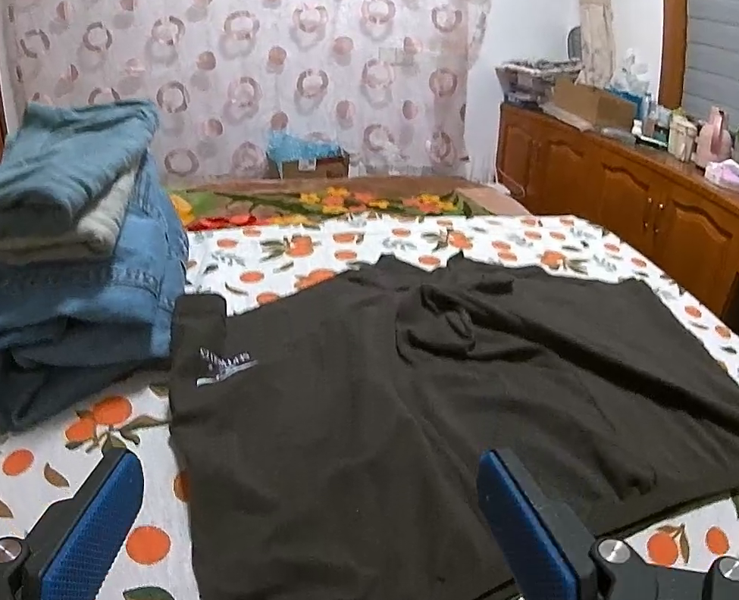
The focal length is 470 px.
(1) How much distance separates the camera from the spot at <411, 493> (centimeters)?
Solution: about 21.3 cm
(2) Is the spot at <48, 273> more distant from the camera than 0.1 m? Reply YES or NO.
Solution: YES
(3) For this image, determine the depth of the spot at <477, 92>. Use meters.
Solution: about 2.128 m
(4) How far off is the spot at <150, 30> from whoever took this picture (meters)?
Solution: about 1.630 m
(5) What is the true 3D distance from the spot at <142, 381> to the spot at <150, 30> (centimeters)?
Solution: about 199.0 cm
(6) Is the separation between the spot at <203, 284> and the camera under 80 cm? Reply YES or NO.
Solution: YES
